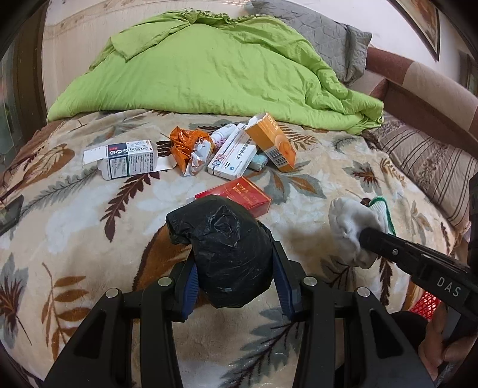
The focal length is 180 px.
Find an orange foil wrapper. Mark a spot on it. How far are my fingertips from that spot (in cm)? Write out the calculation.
Where the fingertips would meet: pixel (237, 246), depth: about 13.1 cm
Orange foil wrapper: pixel (183, 139), depth: about 25.7 cm
Ahead = object depth - fingertip depth = 25.7 - 13.1 = 12.6 cm
Right of the fingertips: about -8.2 cm
Down from the fingertips: about -12.4 cm
Distance = sqrt(ahead^2 + right^2 + down^2) = sqrt(12.6^2 + (-8.2)^2 + (-12.4)^2) = 19.5 cm
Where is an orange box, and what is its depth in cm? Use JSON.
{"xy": [263, 128], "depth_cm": 26.1}
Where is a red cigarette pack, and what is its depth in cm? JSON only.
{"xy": [239, 190], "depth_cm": 22.4}
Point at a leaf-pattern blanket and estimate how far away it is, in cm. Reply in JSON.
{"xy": [87, 235], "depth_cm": 15.1}
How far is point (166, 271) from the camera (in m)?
0.151
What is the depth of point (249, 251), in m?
0.096
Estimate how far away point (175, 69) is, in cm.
41.5
